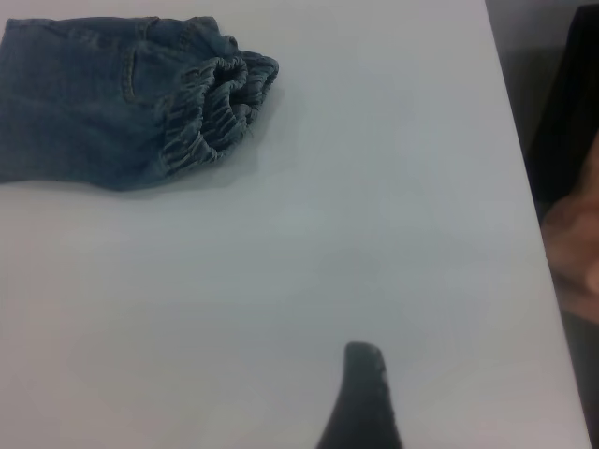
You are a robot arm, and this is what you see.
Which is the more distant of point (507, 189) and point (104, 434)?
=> Point (507, 189) lies farther out.
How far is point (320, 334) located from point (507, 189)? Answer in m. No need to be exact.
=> Approximately 0.22 m.
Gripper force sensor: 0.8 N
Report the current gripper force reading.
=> The gripper force sensor reads 0.8 N.
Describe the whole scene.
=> A piece of blue denim clothing with a gathered, elastic-looking edge lies at the upper left of a plain white surface. A blurry dark shape, probably part of the gripper, pokes in at the bottom. Along the right side, past the edge of the surface, there is something black and a blurry skin-toned shape.
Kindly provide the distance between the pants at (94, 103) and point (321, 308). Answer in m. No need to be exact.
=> My estimate is 0.29 m.
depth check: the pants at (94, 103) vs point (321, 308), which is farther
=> Looks like the pants at (94, 103).
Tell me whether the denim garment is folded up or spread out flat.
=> The denim garment is folded up.
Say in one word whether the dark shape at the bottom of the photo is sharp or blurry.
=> Blurry
